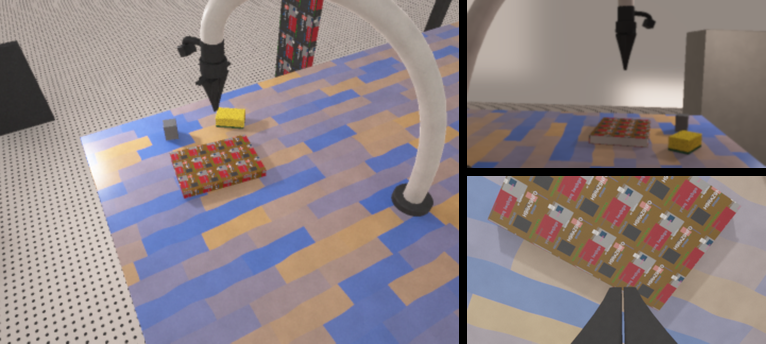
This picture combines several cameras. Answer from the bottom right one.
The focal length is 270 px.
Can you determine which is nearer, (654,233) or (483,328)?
(654,233)

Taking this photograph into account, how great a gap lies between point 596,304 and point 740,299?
7.46 inches

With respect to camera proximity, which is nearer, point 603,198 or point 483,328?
point 603,198

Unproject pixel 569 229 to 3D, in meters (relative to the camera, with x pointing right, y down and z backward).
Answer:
(-0.052, -0.034, -0.290)

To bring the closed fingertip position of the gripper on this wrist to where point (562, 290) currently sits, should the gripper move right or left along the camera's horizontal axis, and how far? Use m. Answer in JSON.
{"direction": "left", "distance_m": 0.074}

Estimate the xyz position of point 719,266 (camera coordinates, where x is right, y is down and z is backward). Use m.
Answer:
(0.128, 0.008, -0.332)

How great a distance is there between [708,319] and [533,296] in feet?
0.779

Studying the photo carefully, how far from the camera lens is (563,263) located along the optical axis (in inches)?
13.03

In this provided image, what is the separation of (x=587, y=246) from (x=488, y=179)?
0.130m

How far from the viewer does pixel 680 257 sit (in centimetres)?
30.2

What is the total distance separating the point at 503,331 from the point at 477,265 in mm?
101

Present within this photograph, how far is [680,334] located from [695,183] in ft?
0.686

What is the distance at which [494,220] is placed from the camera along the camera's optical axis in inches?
11.26

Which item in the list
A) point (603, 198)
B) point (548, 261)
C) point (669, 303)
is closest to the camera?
point (603, 198)

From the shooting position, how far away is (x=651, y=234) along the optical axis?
0.292 meters

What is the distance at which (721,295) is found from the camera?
0.348m

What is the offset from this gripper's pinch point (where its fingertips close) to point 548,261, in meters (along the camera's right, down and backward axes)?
(-0.087, -0.013, -0.195)

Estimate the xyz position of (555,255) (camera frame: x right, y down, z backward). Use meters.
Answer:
(-0.069, -0.006, -0.302)

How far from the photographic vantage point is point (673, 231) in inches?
11.45

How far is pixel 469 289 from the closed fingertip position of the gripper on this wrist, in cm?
28.6

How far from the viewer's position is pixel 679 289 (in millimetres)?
345

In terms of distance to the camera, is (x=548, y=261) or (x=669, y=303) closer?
(x=548, y=261)

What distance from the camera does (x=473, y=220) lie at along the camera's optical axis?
0.310m

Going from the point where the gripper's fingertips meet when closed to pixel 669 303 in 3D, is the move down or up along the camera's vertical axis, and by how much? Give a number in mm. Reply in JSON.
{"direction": "down", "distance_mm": 43}

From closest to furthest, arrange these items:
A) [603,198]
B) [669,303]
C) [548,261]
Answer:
[603,198], [548,261], [669,303]

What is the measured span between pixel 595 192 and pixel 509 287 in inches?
6.72

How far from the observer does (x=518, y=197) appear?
0.277 metres
